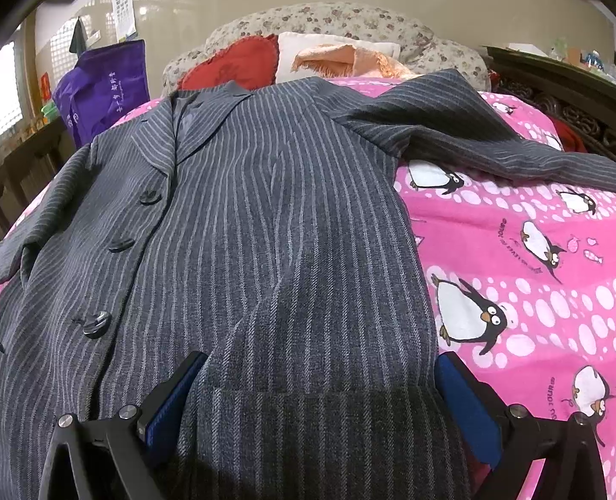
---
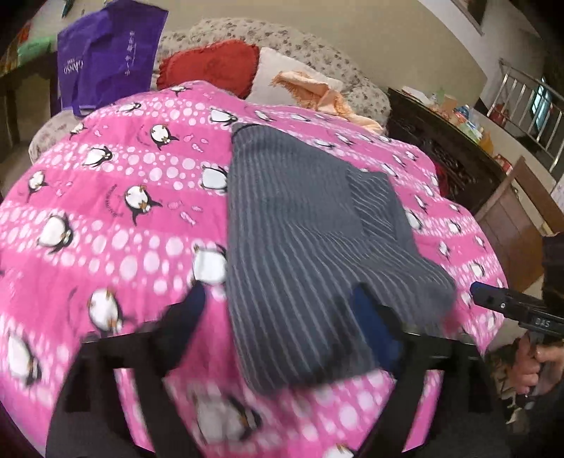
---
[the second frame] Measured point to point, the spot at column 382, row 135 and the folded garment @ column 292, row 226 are 702 mm apart.
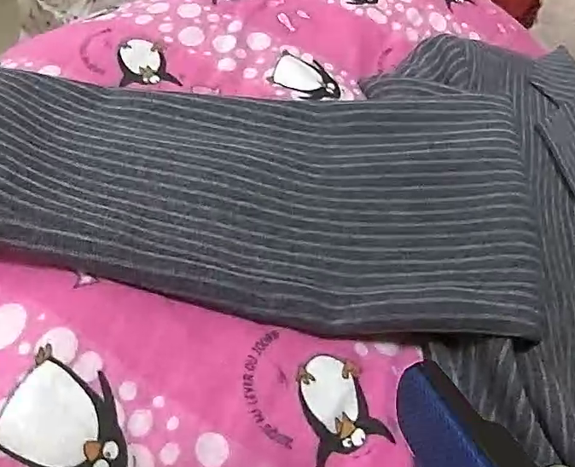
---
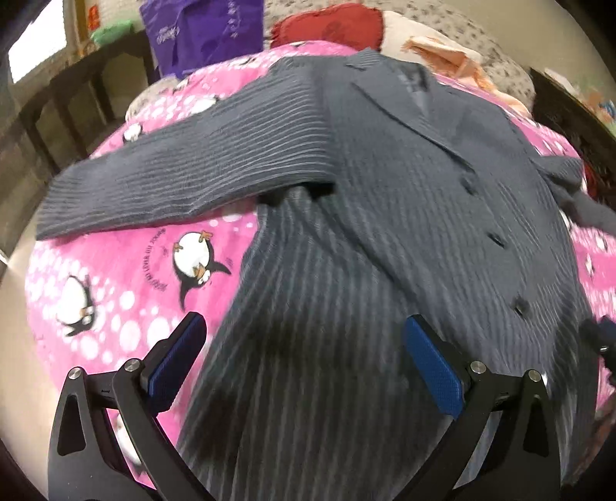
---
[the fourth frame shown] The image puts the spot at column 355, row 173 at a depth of 199 mm.
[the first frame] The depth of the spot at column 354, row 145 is 207 mm.
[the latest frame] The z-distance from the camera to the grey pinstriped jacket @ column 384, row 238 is 148 mm.
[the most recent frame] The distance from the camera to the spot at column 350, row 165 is 204 mm.
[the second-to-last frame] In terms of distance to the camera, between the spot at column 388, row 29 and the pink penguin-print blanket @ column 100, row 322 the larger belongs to the spot at column 388, row 29.
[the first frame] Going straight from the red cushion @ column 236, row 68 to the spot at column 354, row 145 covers 815 mm.
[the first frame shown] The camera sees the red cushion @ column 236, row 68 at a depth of 732 mm.
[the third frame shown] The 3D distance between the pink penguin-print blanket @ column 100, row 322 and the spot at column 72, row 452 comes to 56 mm.
